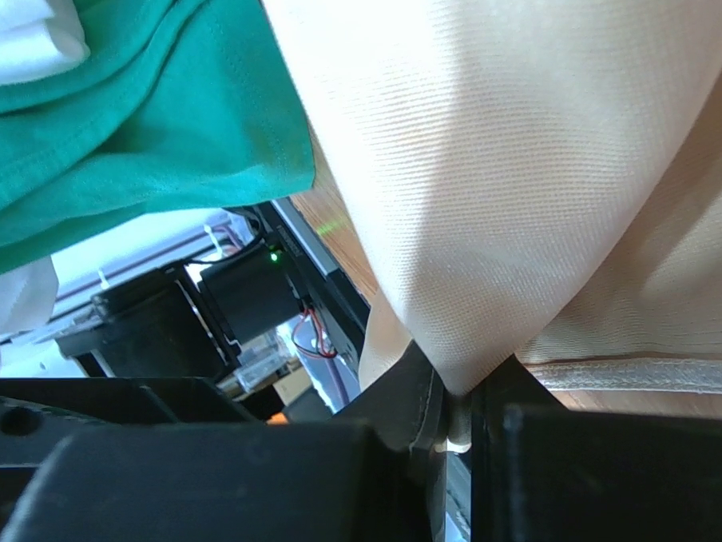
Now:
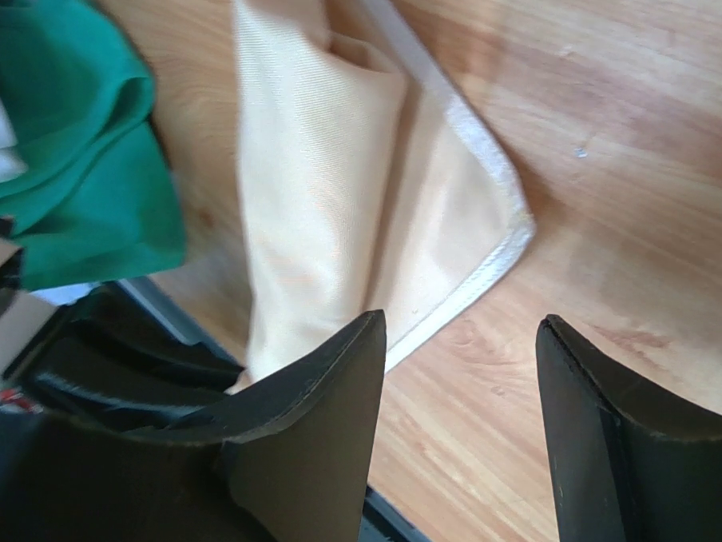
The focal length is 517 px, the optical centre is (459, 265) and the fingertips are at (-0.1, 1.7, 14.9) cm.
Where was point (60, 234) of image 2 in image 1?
[144, 154]
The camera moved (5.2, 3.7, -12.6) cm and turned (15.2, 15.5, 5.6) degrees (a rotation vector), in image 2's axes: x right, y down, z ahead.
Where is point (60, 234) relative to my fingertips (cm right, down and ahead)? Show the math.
Same point in image 1: (144, 154)
Lens distortion: small
With the camera's turn undone = (144, 154) rotated by (-15.2, -15.5, -5.6) degrees = (-90, 330)
Parallax in x = -90 - 60 = -150 px
Pixels from centre = -90 - 459 = -549 px
Depth = (focal length × move right - pixels from centre × move ahead) / parallax = (517 × 5.2 - (-549) × (-12.6)) / (-150) = (2688.4 - 6917.4) / (-150) = -4229 / (-150) = 28.2 cm
Right of the camera ≈ -22.1 cm
Down from the camera ≈ -1.7 cm
Offset = (right, down, depth) - fingertips = (-22.1, -1.7, 28.2) - (-0.1, 1.7, 14.9) = (-22.0, -3.4, 13.3) cm
Would closing now pinch that exact spot? no
